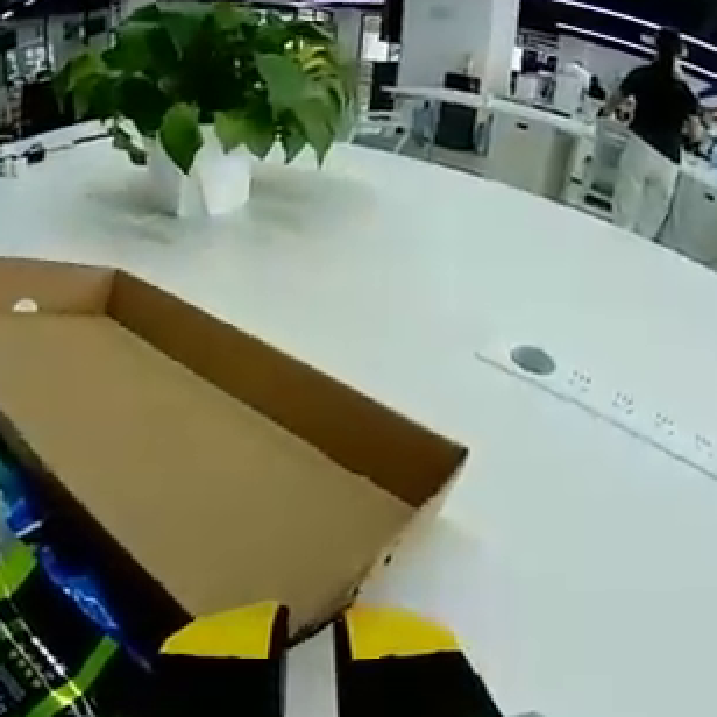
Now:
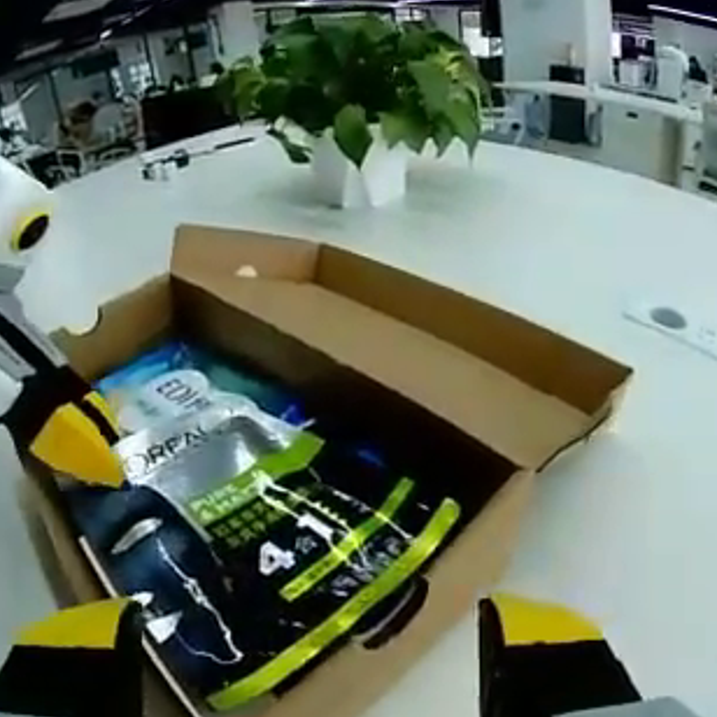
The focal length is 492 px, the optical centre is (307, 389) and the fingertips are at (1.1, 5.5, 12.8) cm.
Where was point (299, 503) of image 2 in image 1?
out of view
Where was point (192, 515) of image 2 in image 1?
out of view
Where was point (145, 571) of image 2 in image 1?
out of view
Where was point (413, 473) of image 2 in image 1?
[118, 630]
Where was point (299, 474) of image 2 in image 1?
[2, 606]
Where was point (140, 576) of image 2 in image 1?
out of view
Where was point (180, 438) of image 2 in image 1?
out of view
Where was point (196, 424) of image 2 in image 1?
out of view
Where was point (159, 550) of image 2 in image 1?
out of view
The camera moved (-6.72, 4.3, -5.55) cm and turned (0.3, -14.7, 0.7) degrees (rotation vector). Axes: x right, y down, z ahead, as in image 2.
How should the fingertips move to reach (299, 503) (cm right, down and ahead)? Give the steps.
In image 1: out of view, so can't triangulate
Depth by eye ≈ 20.5 cm
Right of the camera ≈ -0.4 cm
Down from the camera ≈ 4.9 cm
From the fingertips = (right, down, depth) − fingertips = (-0.4, 4.9, 20.5) − (1.1, 5.5, 12.8) = (-1.5, -0.6, 7.7) cm
Between the fingers? no
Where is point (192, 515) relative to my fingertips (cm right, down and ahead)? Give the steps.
In image 1: out of view, so can't triangulate
Depth by eye ≈ 20.2 cm
Right of the camera ≈ -5.0 cm
Down from the camera ≈ 5.4 cm
From the fingertips = (right, down, depth) − fingertips = (-5.0, 5.4, 20.2) − (1.1, 5.5, 12.8) = (-6.1, -0.1, 7.4) cm
Between the fingers? no
